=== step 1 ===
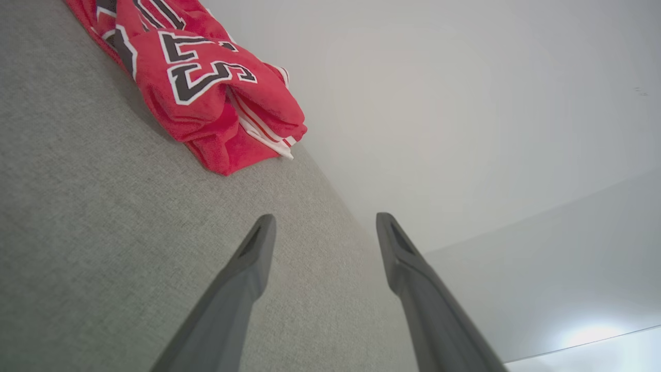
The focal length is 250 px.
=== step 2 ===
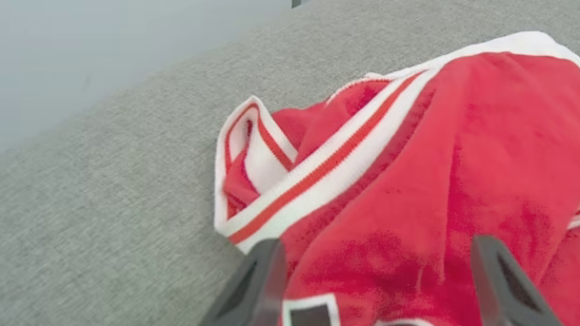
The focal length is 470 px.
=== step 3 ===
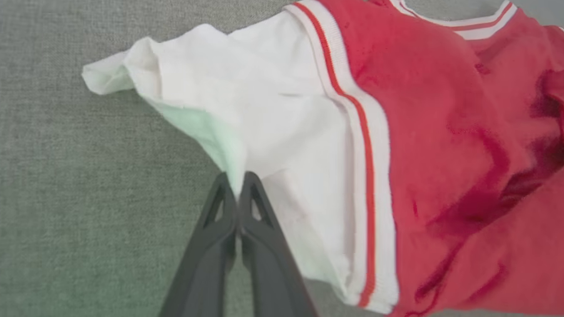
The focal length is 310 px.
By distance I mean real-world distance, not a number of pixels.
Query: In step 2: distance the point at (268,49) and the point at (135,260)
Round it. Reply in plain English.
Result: 0.15 meters or so.
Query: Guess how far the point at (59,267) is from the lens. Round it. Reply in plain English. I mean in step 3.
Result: About 0.12 meters.
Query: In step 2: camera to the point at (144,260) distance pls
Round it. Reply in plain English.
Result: It's 0.19 meters away.
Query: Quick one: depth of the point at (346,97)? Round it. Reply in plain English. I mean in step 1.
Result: Approximately 0.56 meters.
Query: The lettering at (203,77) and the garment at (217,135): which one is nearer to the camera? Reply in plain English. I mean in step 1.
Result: It looks like the lettering is nearer.
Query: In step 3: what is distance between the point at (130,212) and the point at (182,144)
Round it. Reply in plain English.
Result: It comes to 0.04 meters.
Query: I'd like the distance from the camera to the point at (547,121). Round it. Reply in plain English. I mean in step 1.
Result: Its depth is about 0.56 meters.
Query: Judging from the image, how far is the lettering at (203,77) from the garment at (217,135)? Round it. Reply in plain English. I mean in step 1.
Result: Approximately 0.04 meters.
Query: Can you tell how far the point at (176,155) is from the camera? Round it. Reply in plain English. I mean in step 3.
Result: Somewhere near 0.15 meters.
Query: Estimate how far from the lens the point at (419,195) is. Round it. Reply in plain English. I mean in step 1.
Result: It's about 0.69 meters away.
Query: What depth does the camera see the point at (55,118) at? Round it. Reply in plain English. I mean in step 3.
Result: Maybe 0.13 meters.
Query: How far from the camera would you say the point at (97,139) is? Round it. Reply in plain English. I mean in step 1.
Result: Looks like 0.15 meters.
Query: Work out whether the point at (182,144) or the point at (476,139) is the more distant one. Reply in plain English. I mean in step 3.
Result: Probably the point at (476,139).
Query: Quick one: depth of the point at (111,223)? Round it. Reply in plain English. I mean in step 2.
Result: I'd estimate 0.21 meters.
